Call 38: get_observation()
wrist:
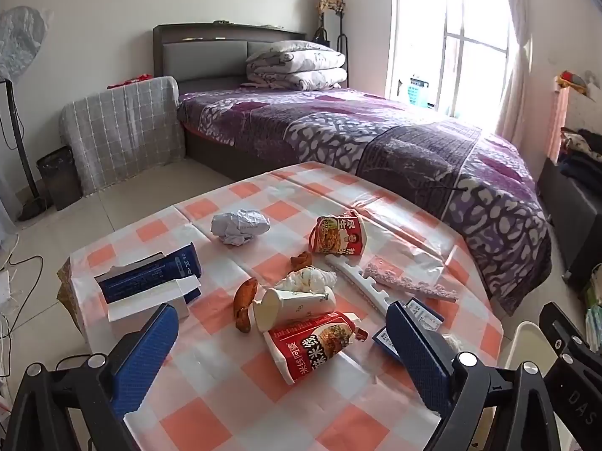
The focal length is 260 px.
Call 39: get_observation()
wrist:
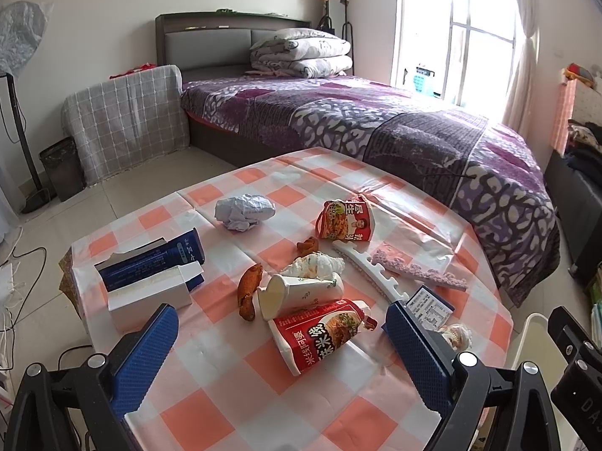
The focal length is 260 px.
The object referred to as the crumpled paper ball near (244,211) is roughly 0.09 metres long.
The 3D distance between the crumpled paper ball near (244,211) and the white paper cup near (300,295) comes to 0.19 metres.
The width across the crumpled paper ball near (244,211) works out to 0.05 metres.
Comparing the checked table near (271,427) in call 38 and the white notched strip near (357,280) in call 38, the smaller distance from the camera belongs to the checked table.
